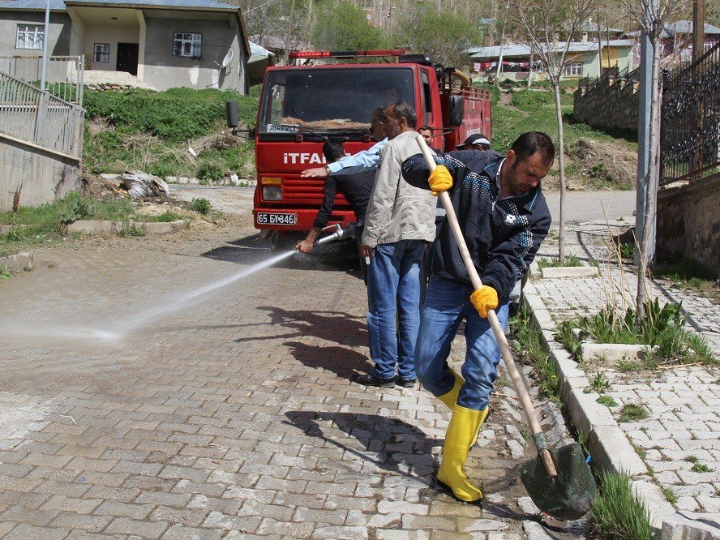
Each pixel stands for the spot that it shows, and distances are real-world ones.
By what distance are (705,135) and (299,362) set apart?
6156mm

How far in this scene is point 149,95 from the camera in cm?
3165

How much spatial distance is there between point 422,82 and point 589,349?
213 inches

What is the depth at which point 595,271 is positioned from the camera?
31.3 ft

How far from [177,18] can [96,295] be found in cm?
3233

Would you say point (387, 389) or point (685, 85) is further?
point (685, 85)

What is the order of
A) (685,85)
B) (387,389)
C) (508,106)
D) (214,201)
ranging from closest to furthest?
(387,389), (685,85), (214,201), (508,106)

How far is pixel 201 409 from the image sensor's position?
4926mm

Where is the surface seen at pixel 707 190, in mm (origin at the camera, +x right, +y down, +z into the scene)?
(4115, -946, 9145)

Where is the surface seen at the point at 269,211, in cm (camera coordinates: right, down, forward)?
(-124, -80, 1046)

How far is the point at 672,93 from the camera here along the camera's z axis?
10.5 meters

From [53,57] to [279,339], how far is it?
444 inches

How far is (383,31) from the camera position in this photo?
217 ft

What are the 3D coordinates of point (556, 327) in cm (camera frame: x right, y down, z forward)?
(175, 52, 685)

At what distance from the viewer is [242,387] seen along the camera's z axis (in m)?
5.44

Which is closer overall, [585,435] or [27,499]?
[27,499]

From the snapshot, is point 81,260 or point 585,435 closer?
point 585,435

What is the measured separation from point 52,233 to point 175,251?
250 centimetres

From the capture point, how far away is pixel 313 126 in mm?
10179

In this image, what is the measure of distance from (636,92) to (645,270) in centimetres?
2454

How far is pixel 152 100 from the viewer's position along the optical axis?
3061 cm

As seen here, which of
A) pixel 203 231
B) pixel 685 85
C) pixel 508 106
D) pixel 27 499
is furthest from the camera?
pixel 508 106

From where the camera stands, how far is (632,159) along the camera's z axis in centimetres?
2584
